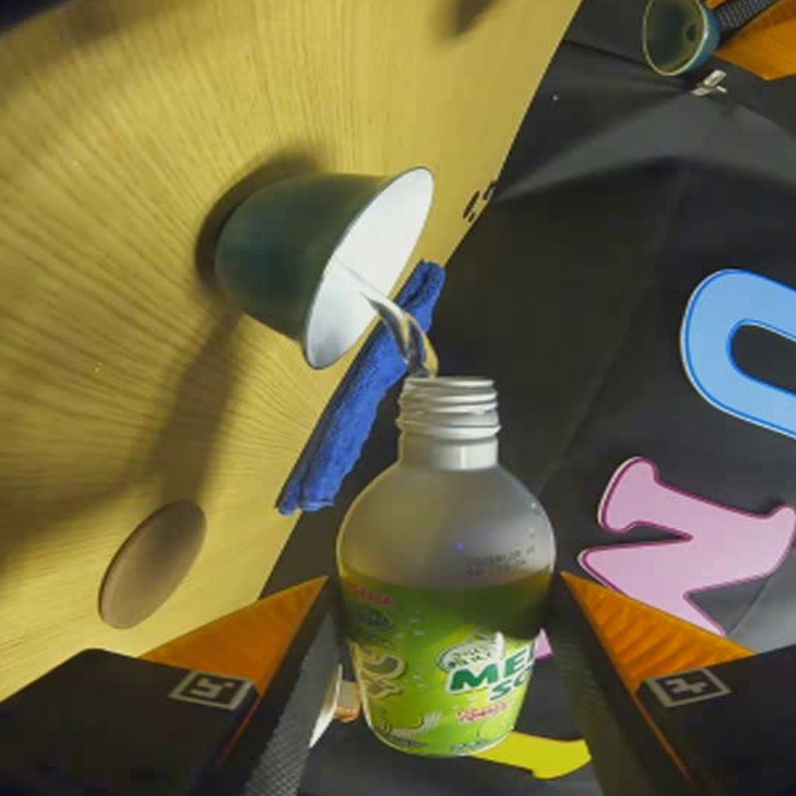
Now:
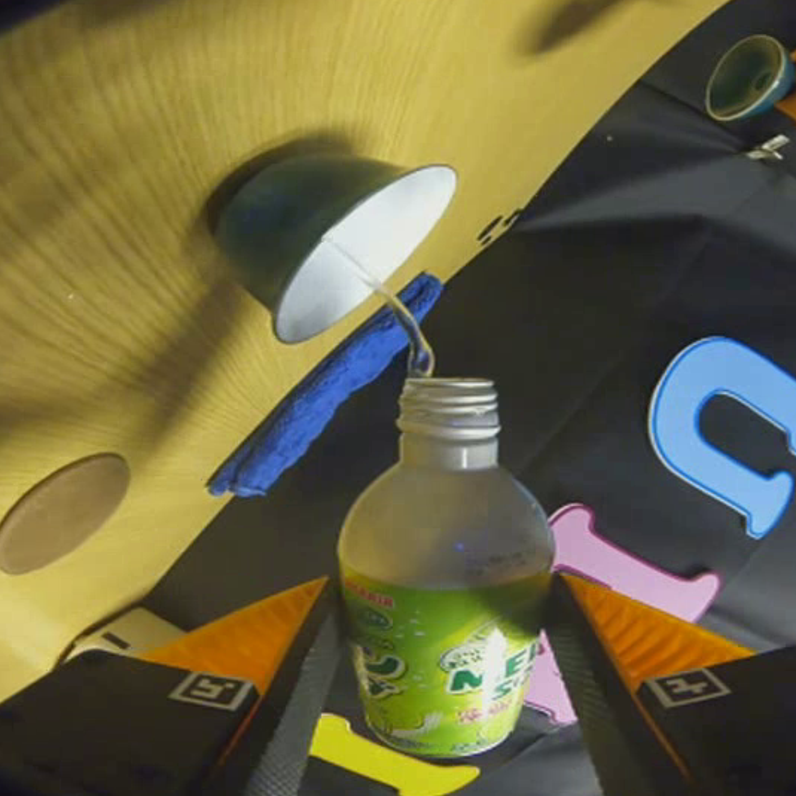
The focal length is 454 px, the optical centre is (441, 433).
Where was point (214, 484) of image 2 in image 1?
[283, 504]
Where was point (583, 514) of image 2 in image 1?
[646, 466]
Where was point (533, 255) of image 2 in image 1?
[521, 222]
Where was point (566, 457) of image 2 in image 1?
[614, 412]
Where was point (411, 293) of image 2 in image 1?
[416, 285]
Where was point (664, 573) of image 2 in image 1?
[739, 513]
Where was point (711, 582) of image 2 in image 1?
[788, 515]
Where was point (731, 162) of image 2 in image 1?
[681, 102]
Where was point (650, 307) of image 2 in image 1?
[653, 251]
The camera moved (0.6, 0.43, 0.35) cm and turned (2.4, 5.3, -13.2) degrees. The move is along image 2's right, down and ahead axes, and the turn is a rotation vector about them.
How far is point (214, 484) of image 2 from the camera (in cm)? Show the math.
Same point in image 1: (283, 504)
Lens distortion: too large to triangulate
Depth ≈ 36.6 cm
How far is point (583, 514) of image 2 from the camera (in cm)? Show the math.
Same point in image 1: (646, 466)
Lens distortion: too large to triangulate
Depth ≈ 49.4 cm
